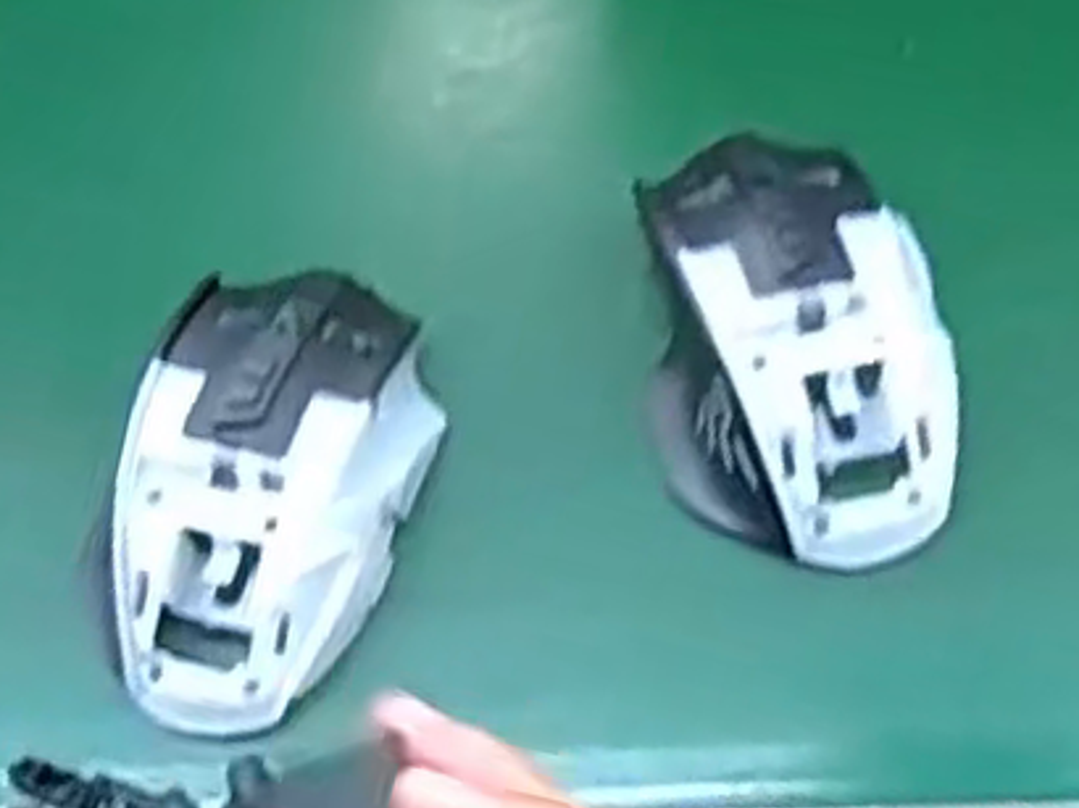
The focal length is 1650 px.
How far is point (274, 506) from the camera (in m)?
0.372
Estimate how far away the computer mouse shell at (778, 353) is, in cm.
39.8
